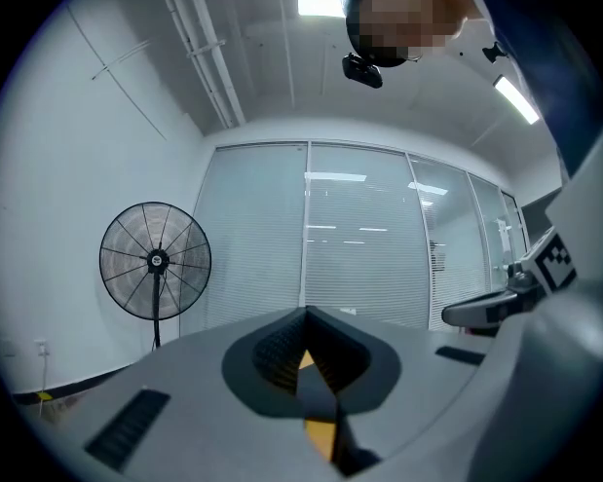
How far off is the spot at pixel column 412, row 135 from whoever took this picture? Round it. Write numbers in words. one hundred thirty centimetres
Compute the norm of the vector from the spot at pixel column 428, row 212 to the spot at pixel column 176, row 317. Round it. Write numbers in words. two hundred thirty-six centimetres
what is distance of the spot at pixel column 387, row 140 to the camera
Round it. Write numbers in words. one hundred twenty-seven centimetres
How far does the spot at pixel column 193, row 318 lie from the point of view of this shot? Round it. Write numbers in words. ninety-four centimetres
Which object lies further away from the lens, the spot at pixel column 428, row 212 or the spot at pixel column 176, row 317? the spot at pixel column 428, row 212
